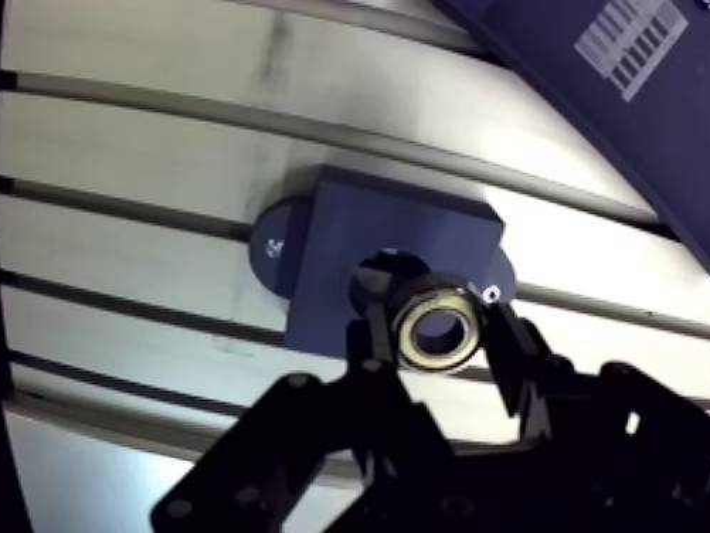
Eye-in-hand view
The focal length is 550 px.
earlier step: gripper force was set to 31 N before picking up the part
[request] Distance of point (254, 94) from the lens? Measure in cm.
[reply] 20.5 centimeters
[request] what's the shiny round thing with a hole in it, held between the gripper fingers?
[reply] a metal ring, like a bearing
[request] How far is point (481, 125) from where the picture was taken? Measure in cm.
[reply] 21.5 centimeters
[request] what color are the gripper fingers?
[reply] the gripper fingers are black.
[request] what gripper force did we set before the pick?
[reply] the gripper force was set to 31 N.
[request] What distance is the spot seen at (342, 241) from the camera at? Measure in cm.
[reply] 20.8 centimeters
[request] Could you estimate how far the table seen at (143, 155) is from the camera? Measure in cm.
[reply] 21.4 centimeters
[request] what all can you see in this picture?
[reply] there's a black gripper, a metal ring, a dark blue block with a round hole, another dark blue part in the corner, and a slotted metal surface.
